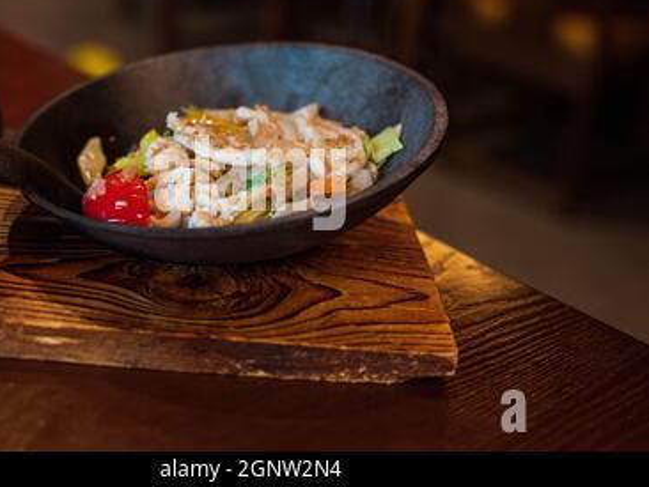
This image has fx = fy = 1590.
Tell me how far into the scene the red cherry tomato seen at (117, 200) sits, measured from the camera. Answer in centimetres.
Depth: 67.2 cm.
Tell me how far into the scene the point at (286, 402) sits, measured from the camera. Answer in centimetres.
Depth: 61.2 cm.
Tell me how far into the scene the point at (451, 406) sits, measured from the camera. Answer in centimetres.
Depth: 61.5 cm.
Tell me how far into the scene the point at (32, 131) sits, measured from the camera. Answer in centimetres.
Depth: 71.3 cm.
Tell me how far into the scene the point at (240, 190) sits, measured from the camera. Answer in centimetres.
Depth: 68.4 cm.
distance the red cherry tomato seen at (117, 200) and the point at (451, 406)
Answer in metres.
Looks like 0.166 m.
